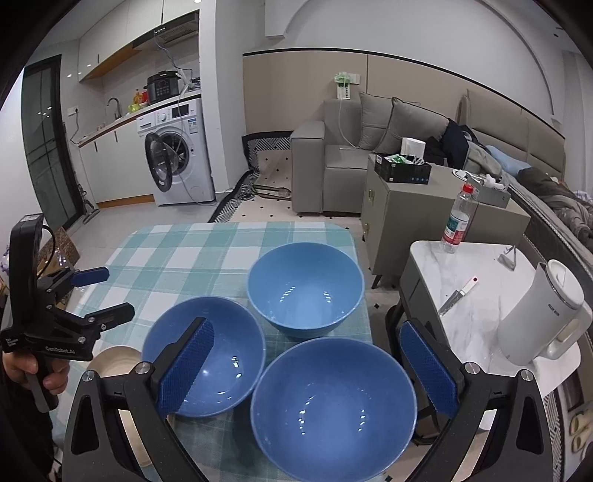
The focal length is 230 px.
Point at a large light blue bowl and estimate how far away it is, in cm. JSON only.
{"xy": [305, 288], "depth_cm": 38.6}
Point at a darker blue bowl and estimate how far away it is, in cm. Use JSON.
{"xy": [229, 373], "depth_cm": 27.4}
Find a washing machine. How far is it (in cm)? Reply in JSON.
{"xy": [171, 132], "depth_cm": 124.5}
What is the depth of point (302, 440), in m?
0.205
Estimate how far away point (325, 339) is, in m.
0.246
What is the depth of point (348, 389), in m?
0.252
